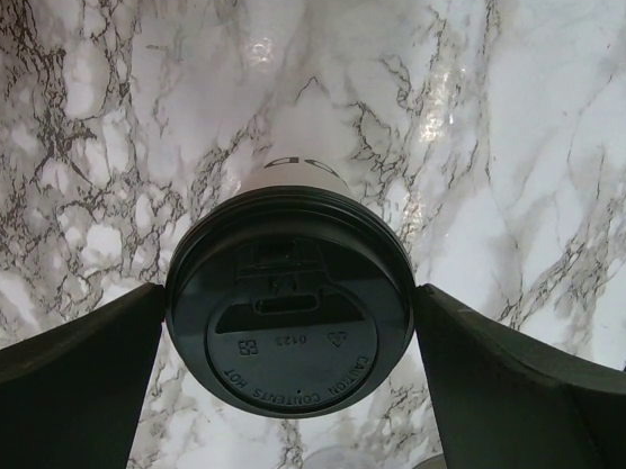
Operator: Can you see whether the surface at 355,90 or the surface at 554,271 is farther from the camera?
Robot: The surface at 554,271
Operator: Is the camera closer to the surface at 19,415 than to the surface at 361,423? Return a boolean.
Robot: True
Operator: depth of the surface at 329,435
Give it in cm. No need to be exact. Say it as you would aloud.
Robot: Thirty-three centimetres
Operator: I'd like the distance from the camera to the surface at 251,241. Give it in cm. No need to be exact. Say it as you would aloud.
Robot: Thirteen centimetres
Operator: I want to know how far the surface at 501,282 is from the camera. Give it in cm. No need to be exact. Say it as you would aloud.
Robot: Twenty-eight centimetres
